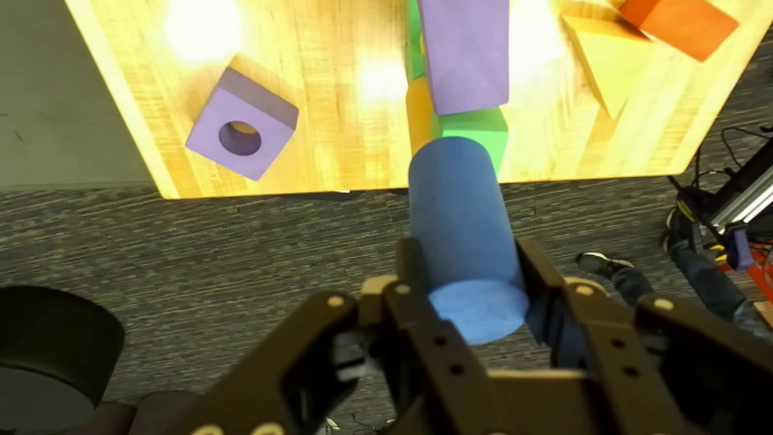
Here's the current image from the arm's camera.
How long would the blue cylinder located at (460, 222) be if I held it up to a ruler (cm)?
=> 8.7
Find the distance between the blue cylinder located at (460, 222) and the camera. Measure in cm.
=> 16.1
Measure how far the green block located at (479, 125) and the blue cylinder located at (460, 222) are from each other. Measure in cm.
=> 9.2
